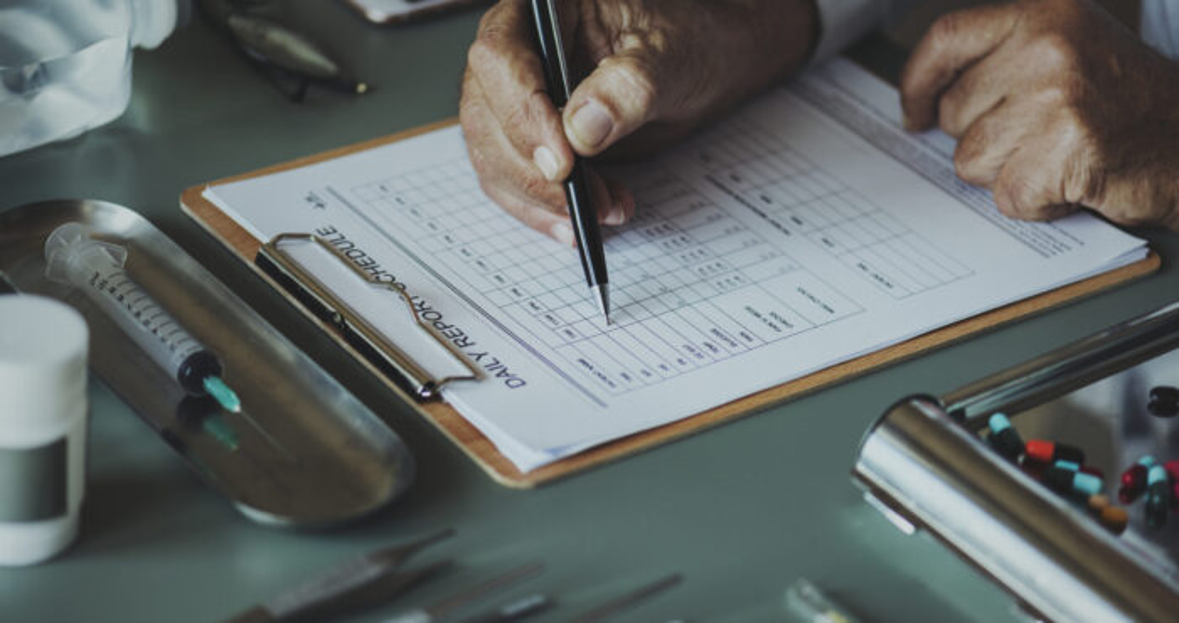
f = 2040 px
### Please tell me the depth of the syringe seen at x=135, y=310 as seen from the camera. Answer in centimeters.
Approximately 72.9 cm

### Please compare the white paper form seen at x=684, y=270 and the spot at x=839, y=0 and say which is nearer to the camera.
The white paper form seen at x=684, y=270

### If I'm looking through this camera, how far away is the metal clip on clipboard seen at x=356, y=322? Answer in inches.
Approximately 29.2 in

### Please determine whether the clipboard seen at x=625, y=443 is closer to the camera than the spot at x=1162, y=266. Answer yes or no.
Yes

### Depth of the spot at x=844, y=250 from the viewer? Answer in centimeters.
Approximately 82.7 cm

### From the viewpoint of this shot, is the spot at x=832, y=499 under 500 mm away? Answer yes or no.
No

